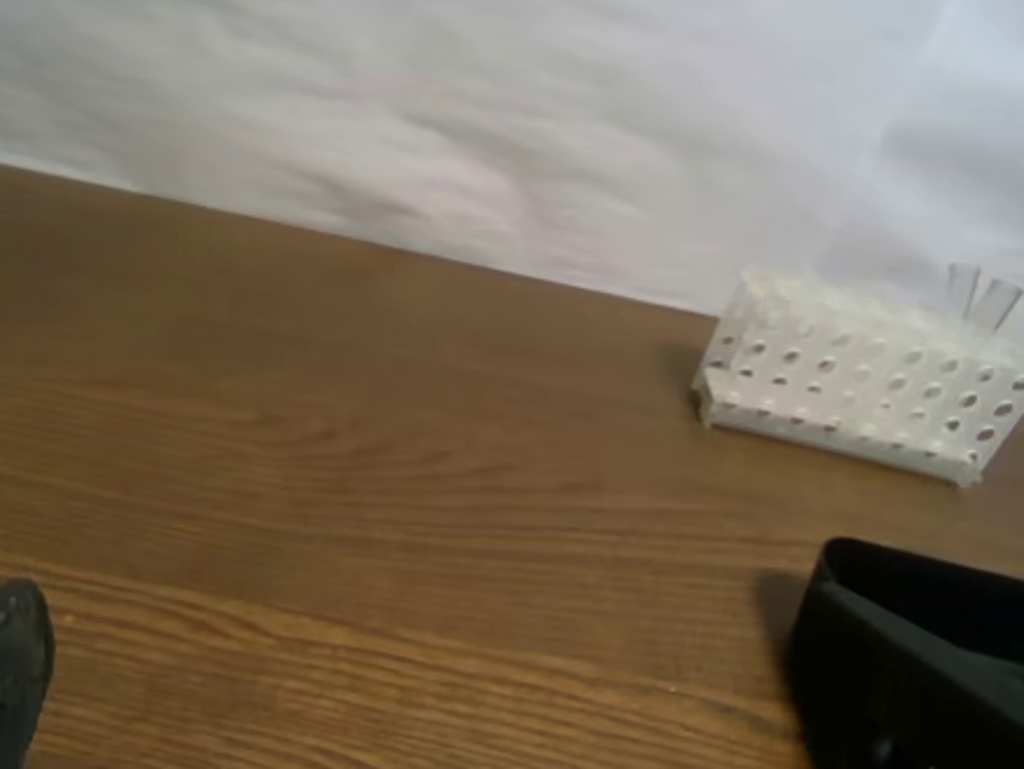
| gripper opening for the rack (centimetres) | 10 |
